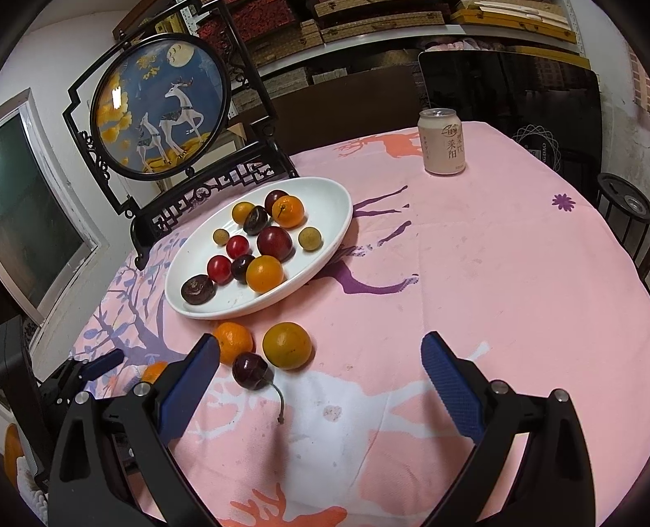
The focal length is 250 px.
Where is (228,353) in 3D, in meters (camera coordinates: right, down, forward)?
(-0.079, 0.074, 0.188)

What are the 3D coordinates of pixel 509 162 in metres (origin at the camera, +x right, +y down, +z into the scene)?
(0.283, -0.156, 0.289)

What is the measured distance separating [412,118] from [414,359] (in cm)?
106.1

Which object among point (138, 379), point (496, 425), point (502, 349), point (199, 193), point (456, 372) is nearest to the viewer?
point (496, 425)

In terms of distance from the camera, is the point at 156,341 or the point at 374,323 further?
the point at 156,341

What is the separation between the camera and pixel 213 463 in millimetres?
136

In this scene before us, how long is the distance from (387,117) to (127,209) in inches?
39.56

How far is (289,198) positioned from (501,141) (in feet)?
1.321

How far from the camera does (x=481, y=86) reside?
1449 millimetres

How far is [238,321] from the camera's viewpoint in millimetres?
239

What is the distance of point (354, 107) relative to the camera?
0.936m

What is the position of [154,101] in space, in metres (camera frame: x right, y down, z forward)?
(-0.323, -0.309, 0.322)

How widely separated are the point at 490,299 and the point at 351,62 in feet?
3.814

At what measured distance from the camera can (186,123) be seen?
1.231ft

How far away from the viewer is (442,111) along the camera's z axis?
0.280 meters

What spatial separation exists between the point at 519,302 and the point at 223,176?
522 millimetres

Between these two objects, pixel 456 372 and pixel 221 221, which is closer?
pixel 456 372

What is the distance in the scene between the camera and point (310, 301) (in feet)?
0.762

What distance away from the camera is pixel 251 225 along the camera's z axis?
1.079ft

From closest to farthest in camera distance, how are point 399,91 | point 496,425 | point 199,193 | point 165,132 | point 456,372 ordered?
1. point 496,425
2. point 456,372
3. point 165,132
4. point 199,193
5. point 399,91

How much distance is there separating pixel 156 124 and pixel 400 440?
0.575 m

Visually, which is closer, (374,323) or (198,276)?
(374,323)

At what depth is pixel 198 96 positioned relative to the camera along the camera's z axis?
354mm
